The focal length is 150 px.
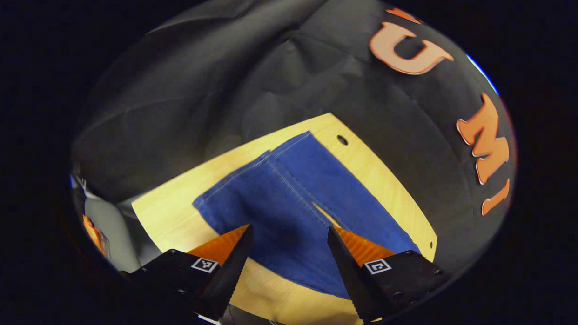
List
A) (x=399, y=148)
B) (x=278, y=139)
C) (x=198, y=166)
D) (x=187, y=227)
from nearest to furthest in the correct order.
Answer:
(x=187, y=227) → (x=198, y=166) → (x=278, y=139) → (x=399, y=148)

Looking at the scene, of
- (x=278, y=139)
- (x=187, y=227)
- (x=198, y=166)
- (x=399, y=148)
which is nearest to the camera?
(x=187, y=227)

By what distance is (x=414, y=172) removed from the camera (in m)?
0.551

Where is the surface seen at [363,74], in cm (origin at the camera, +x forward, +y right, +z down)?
(48.6, 32.3, -44.7)

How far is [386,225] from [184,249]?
508 millimetres

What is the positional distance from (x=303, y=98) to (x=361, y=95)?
29.6 cm

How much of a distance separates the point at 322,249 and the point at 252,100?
754 mm

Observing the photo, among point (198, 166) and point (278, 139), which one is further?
point (278, 139)

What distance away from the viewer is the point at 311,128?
1.689 ft

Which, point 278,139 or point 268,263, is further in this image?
point 278,139

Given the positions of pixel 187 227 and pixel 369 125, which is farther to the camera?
pixel 369 125

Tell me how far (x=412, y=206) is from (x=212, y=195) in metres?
0.873

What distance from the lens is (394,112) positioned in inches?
19.49

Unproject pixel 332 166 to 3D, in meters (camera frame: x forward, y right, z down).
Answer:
(0.410, 0.125, 0.012)

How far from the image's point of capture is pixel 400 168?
602 millimetres

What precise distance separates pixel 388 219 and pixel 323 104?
2.126 ft

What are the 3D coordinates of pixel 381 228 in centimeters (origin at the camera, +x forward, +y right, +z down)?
(33.6, 27.3, 21.8)

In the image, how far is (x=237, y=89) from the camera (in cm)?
60.1

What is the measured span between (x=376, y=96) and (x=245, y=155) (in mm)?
605

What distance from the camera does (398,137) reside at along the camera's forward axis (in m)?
0.538

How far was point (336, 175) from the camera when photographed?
1.292 ft

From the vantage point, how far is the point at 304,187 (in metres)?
0.321

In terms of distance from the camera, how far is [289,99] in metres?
0.706
